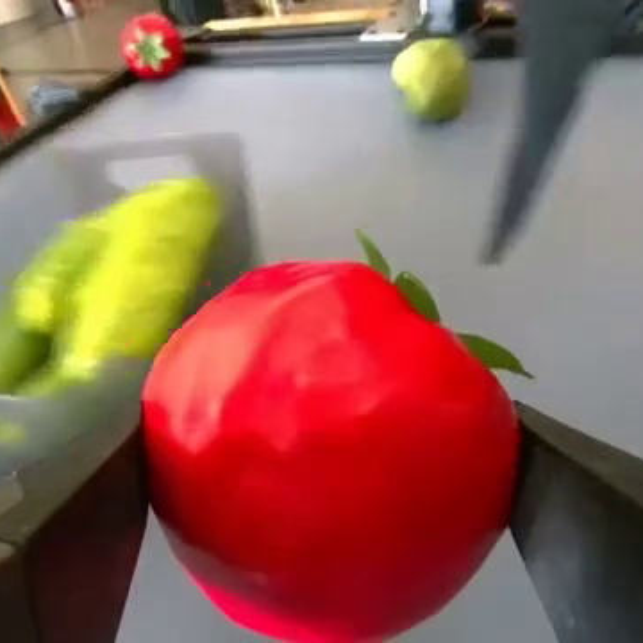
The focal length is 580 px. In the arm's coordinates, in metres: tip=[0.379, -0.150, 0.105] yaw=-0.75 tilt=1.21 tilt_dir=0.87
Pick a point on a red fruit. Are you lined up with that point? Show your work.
Red fruit: at (333, 425)
Where the gripper would land if lowered straight down: (326, 428)
Offset right in the picture ≈ 0.001 m
Offset up in the picture ≈ -0.022 m
Picture right, in the arm's axes = (cos(yaw), sin(yaw)) = (cos(-0.75), sin(-0.75)) = (0.732, -0.682)
Picture up, in the arm's axes = (-sin(yaw), cos(yaw)) = (0.682, 0.732)
Move = offset right · picture right + offset up · picture up = 0.001 · (0.732, -0.682) + (-0.022) · (0.682, 0.732) = (-0.014, -0.017) m
Goal = tip + move = (0.379, -0.150) + (-0.014, -0.017) = (0.365, -0.167) m
Distance to move = √((-0.014)² + (-0.017)²) = 0.022 m
Lined up (within 0.02 m)? 0.022 ≥ 0.02, so no
